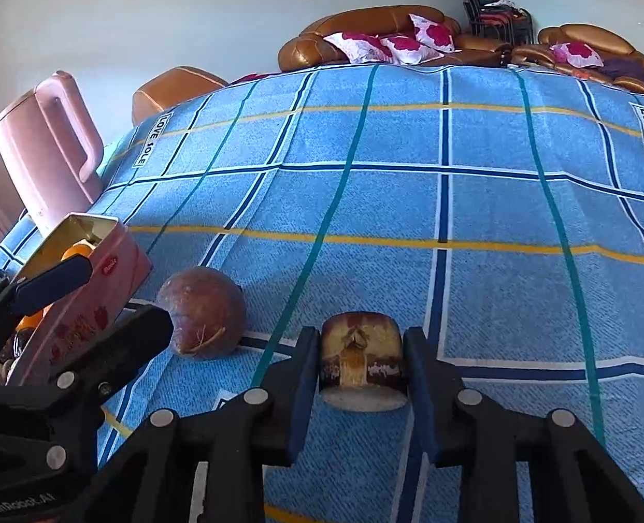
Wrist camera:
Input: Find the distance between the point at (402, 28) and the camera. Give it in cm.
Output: Approx. 217.3 cm
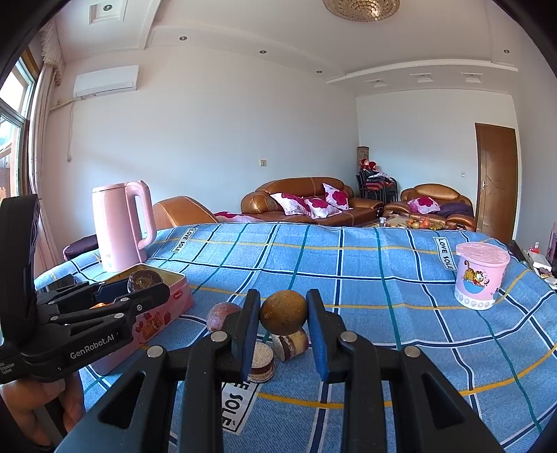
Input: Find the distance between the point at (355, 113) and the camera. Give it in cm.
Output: Approx. 386.9 cm
